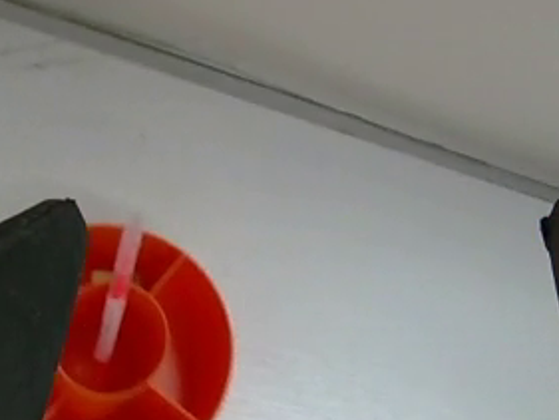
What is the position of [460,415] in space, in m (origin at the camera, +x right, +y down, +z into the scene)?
(0.142, 0.158, 0.613)

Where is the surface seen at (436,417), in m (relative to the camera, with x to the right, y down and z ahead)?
(0.122, 0.158, 0.607)

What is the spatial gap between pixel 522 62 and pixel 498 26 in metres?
0.05

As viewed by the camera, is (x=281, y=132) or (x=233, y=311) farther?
(x=281, y=132)

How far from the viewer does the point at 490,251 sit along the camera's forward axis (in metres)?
0.69

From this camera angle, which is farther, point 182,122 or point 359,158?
point 359,158

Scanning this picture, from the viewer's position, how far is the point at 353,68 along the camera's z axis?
0.65m

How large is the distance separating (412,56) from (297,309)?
220 millimetres

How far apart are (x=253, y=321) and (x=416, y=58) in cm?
24.4

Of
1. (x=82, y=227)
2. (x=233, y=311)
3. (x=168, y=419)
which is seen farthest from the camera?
(x=233, y=311)

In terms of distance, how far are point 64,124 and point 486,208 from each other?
14.61 inches

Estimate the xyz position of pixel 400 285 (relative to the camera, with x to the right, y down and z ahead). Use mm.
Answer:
(100, 61, 641)

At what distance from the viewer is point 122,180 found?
23.51 inches

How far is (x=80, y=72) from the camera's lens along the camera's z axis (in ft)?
2.04

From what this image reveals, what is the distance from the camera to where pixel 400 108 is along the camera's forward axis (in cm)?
68.5

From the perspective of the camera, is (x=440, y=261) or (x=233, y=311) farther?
(x=440, y=261)

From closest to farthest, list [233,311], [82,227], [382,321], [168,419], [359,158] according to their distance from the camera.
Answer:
[82,227] → [168,419] → [233,311] → [382,321] → [359,158]

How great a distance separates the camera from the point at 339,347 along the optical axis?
0.60 m

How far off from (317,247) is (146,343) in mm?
211

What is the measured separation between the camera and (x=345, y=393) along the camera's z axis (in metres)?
0.59

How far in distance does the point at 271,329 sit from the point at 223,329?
113 millimetres

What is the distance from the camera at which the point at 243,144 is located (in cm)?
64.5

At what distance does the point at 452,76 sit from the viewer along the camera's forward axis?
63.1 cm
